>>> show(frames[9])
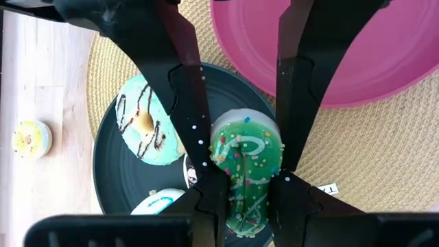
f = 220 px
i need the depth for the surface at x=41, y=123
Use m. 0.276
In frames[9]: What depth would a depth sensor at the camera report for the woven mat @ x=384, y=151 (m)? 0.182
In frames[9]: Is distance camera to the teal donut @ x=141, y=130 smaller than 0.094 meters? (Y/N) N
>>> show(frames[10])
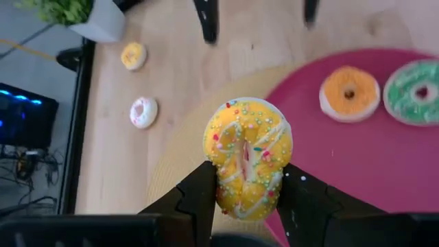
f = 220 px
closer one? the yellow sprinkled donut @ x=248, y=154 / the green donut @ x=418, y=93 yellow sprinkled donut
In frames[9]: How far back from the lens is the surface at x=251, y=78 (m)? 0.186
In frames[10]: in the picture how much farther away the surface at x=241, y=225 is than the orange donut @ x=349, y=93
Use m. 0.035
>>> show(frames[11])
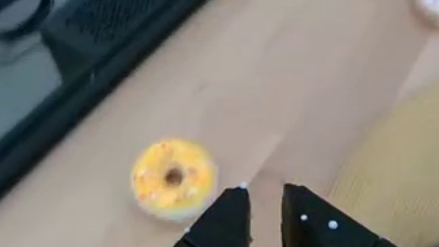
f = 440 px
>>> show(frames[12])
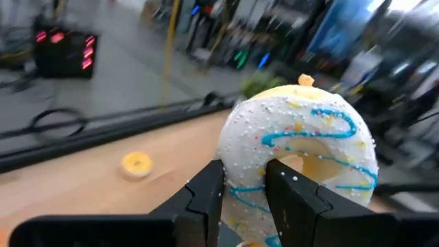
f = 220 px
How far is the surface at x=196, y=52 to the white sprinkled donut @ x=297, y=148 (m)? 4.782
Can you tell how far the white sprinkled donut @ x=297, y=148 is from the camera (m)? 0.102
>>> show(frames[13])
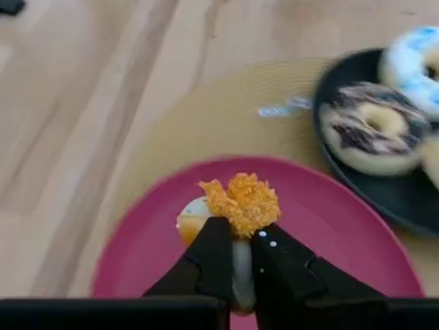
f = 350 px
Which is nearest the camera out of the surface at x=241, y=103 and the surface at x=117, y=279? surface at x=117, y=279
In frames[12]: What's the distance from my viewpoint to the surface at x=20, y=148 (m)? 0.307
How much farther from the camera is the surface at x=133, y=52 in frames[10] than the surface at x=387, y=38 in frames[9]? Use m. 0.199
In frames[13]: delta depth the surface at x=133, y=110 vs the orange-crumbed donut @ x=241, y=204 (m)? 0.200
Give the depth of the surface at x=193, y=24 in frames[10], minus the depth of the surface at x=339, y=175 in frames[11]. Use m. 0.086
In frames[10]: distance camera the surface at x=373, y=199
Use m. 0.184
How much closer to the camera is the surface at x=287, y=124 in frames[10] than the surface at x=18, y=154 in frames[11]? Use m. 0.166
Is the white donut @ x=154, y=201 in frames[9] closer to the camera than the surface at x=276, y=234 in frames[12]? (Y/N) N
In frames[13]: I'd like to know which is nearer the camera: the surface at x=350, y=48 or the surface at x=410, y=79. surface at x=410, y=79
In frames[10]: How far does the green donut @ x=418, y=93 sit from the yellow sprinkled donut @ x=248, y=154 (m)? 0.171
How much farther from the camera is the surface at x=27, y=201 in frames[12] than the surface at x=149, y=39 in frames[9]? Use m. 0.202
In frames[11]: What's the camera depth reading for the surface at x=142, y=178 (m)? 0.243
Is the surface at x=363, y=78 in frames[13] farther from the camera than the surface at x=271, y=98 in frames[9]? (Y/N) Y
